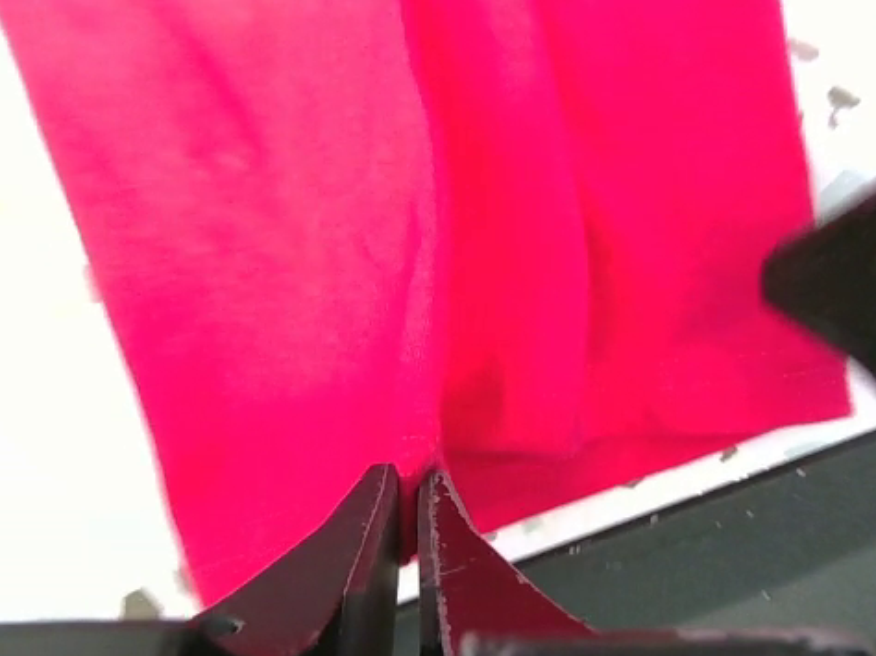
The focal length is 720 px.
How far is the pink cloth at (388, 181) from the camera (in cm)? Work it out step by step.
Actual size ~ 19.7 cm
Edge pixels: (92, 259), (787, 77)
Size in the image = sqrt((787 - 92)**2 + (259 - 77)**2) = 718 px
Depth = focal length * actual size / size in the image = 720 * 19.7 / 718 = 19.8 cm
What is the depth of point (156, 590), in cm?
20.7
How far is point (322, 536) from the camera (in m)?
0.105
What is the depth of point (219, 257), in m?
0.193
